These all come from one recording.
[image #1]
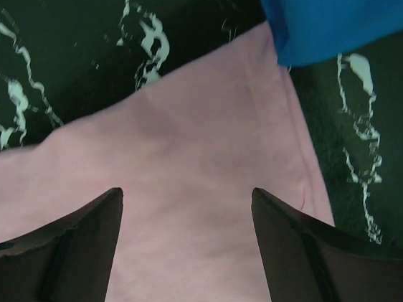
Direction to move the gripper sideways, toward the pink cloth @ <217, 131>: right.
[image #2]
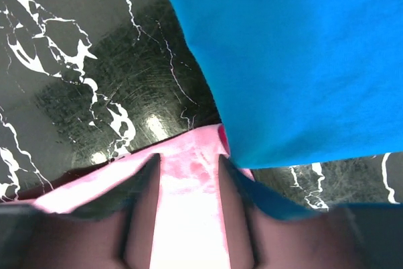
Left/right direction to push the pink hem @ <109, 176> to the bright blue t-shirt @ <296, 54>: right.
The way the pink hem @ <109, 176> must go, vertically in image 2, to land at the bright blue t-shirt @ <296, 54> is up.
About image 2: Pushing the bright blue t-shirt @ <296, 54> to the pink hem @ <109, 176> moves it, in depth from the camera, farther
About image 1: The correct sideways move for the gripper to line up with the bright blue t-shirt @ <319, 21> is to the right.
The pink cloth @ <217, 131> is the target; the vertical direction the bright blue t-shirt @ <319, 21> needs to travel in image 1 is down.
